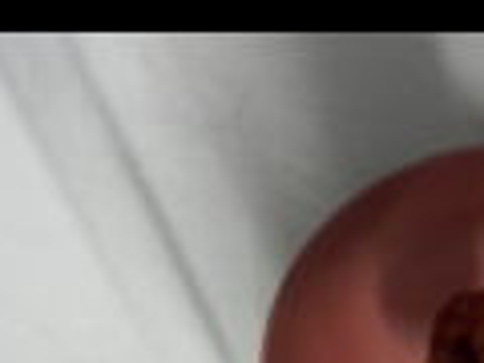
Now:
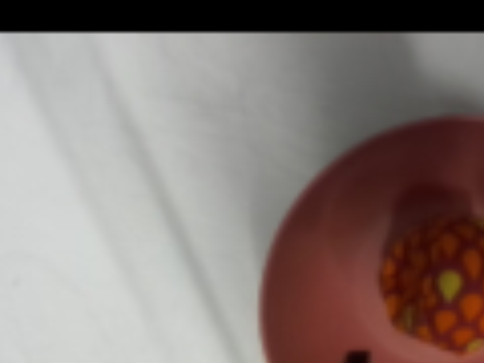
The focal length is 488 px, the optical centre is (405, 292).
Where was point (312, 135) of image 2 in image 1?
[323, 160]
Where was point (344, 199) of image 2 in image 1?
[363, 238]
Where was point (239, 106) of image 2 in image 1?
[239, 129]
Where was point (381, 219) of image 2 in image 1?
[404, 256]
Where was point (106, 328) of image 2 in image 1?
out of view
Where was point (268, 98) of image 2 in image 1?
[271, 119]
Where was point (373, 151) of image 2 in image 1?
[398, 187]
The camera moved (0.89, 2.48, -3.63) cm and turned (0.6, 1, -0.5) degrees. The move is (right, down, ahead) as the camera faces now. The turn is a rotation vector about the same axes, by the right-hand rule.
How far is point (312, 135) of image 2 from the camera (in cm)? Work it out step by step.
Match in image 1: (323, 160)
Lens distortion: small
Corrected for the turn = (323, 160) rotated by (-0.6, -1, 0.5) degrees = (316, 164)
Disparity in y = 164 - 135 = 29 px
Pixels from centre = 164 - 292 = -128 px
Depth = (focal length * move down - pixels from centre * move ahead) / disparity = (488 * 2.48 - (-128) * (-3.63)) / 29 = (1210.24 - 464.64) / 29 = 745.6 / 29 = 25.7 cm
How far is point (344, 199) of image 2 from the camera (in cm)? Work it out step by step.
Match in image 1: (363, 238)
Lens distortion: small
Corrected for the turn = (363, 238) rotated by (-0.6, -1, 0.5) degrees = (355, 243)
Disparity in y = 243 - 199 = 44 px
Pixels from centre = 243 - 292 = -49 px
Depth = (focal length * move down - pixels from centre * move ahead) / disparity = (488 * 2.48 - (-49) * (-3.63)) / 44 = (1210.24 - 177.87) / 44 = 1032.37 / 44 = 23.5 cm
